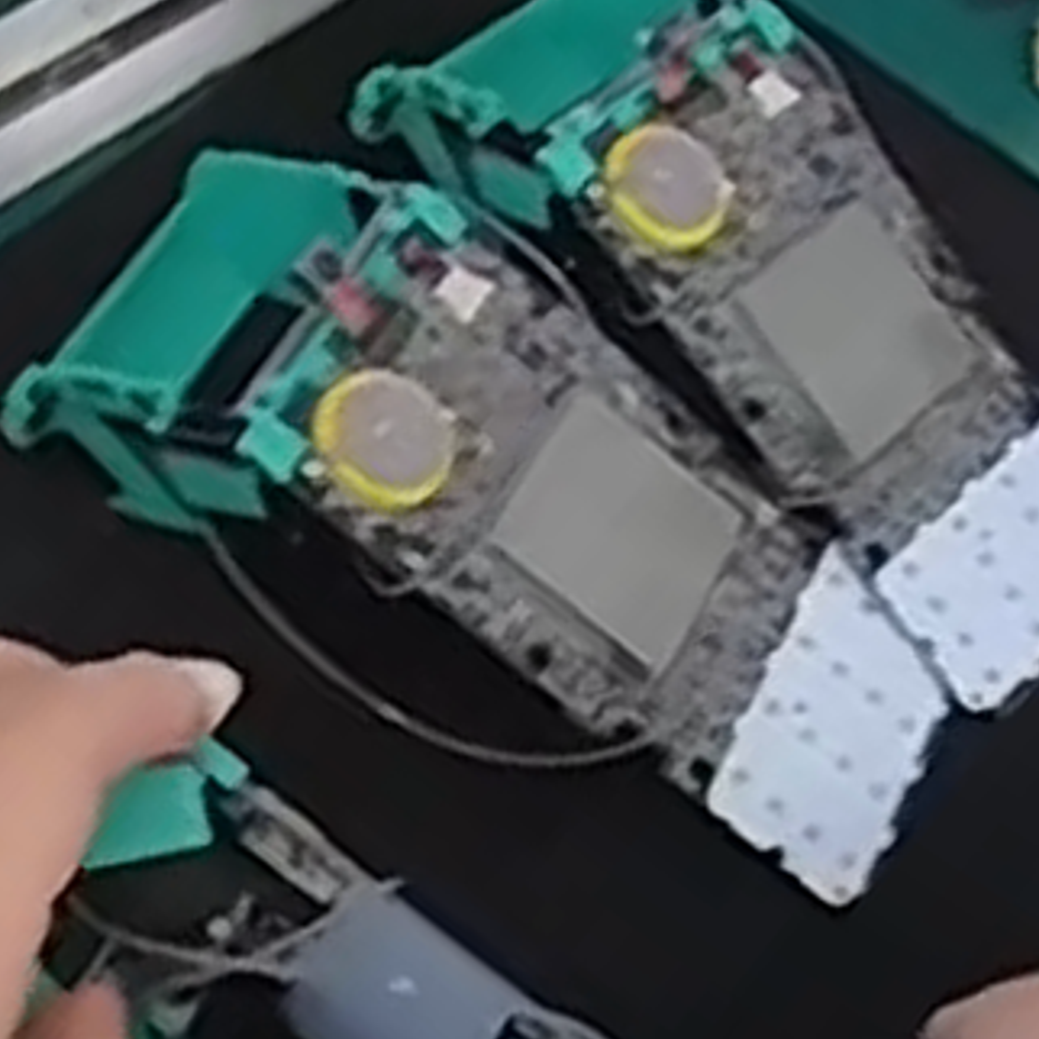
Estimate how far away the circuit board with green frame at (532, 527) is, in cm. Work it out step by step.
Opposite edges: (126, 267), (944, 721)
Real size ≈ 17.0 cm
Size in the image = √((944 − 126)² + (721 − 267)²) = 936 px
Focal length ≈ 2310 px
Distance from the camera = focal length × real size ÷ size in the image = 2310 × 17.0 ÷ 936 = 42.0 cm
